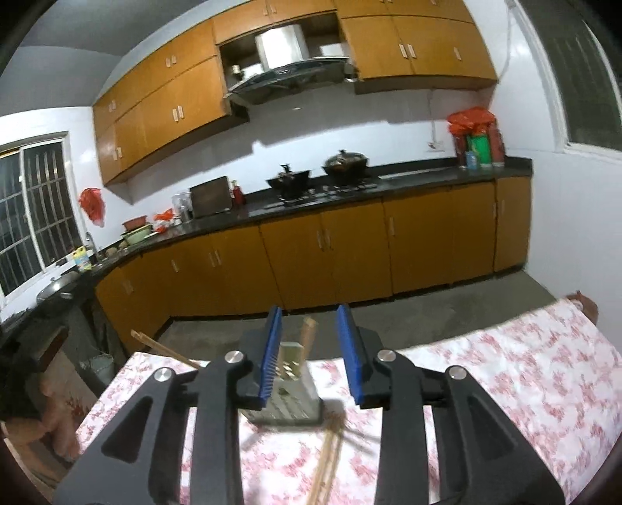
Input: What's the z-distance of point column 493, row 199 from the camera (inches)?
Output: 46.5 inches
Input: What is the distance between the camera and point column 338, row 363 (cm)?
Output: 42.7 centimeters
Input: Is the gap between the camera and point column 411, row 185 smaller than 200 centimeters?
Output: Yes
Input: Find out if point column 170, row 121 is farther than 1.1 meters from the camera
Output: Yes
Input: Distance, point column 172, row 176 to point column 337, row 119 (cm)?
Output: 162.7 centimeters
